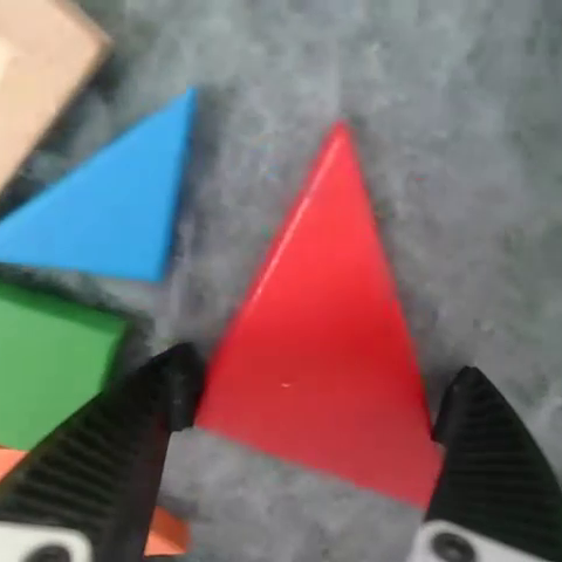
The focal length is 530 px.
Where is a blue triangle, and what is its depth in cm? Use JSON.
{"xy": [102, 211], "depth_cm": 9.0}
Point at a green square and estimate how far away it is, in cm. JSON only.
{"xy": [13, 357], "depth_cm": 10.5}
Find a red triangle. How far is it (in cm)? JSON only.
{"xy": [329, 328], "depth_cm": 10.5}
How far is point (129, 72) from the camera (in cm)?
9.2
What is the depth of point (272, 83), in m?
0.093
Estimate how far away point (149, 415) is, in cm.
10.0
